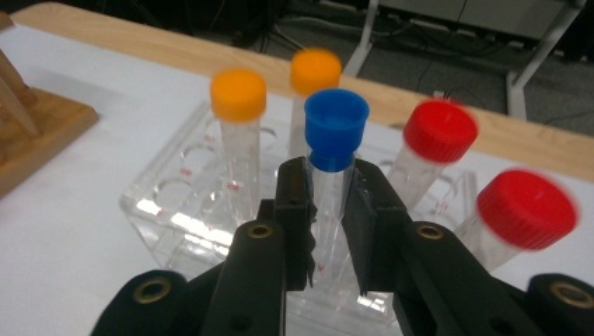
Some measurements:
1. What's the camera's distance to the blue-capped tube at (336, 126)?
6.2 cm
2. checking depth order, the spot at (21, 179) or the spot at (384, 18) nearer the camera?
The spot at (21, 179)
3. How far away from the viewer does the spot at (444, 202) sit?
15.2 cm
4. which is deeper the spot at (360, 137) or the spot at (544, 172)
The spot at (544, 172)
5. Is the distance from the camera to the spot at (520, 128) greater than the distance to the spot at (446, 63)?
No
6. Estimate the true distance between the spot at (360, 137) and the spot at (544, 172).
28.7 cm
